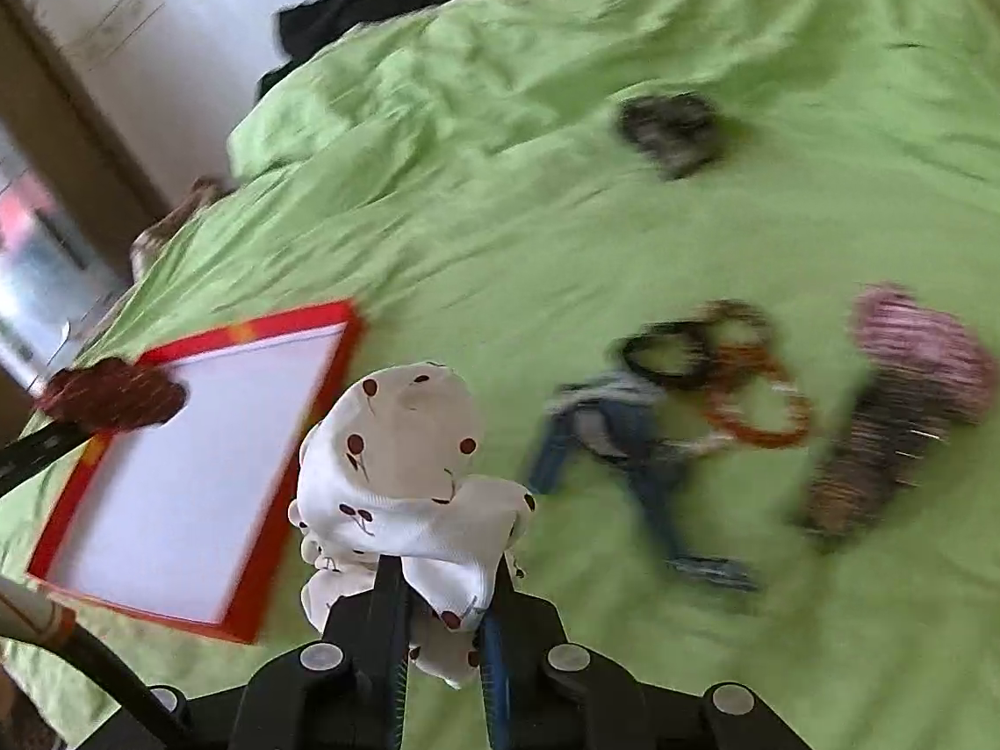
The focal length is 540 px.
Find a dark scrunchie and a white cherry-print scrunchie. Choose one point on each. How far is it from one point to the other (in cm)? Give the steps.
Dark scrunchie: at (672, 130), depth ≈ 37.9 cm
White cherry-print scrunchie: at (401, 472), depth ≈ 12.0 cm
Gap in the image plane ≈ 32.7 cm
Depth gap = 37.9 - 12.0 = 25.9 cm
Total distance = sqrt(gap in the image plane^2 + depth gap^2) = sqrt(32.7^2 + 25.9^2) = 41.7 cm
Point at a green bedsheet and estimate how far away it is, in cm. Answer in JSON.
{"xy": [795, 685], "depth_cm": 15.2}
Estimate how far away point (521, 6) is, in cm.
47.6
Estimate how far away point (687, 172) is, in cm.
38.8
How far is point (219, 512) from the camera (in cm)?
34.4
